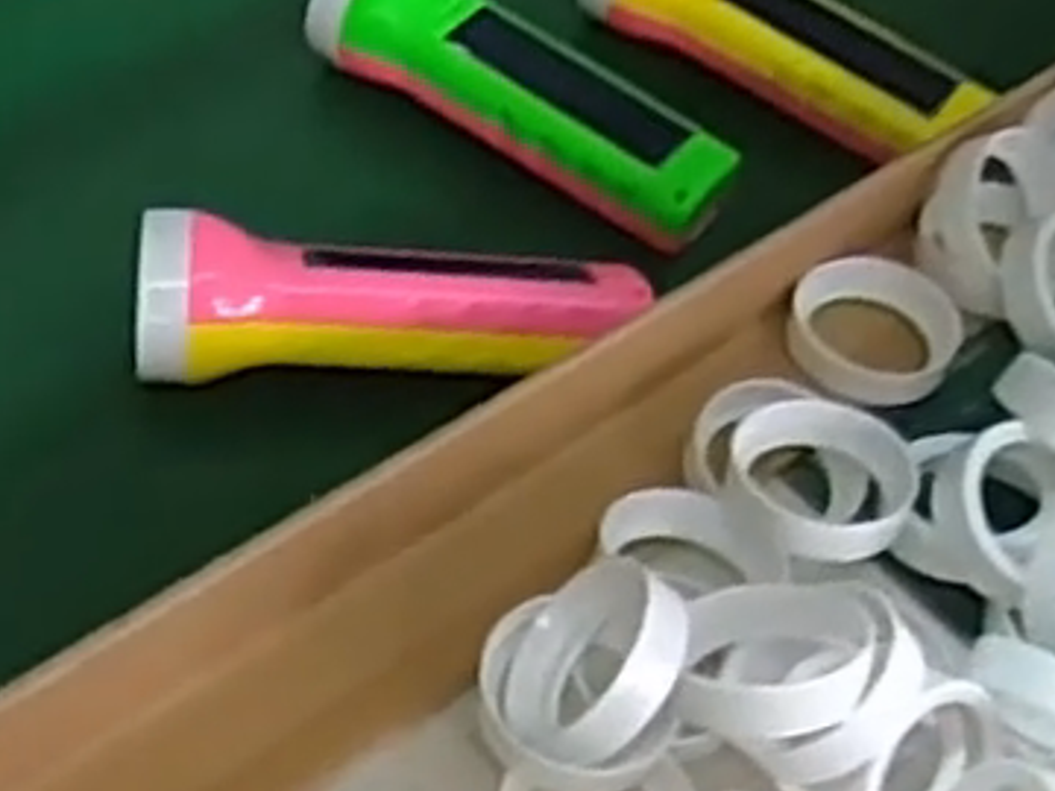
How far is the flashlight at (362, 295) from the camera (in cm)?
54.9
